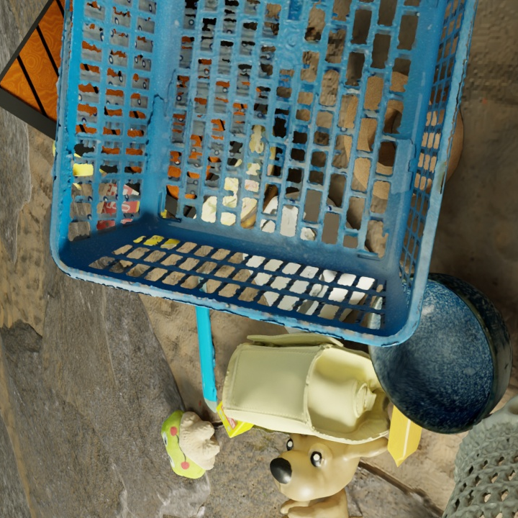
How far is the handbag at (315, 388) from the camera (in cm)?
57.8
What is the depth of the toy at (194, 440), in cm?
85.2
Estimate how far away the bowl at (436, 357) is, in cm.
47.6
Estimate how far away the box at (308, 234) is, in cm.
57.4
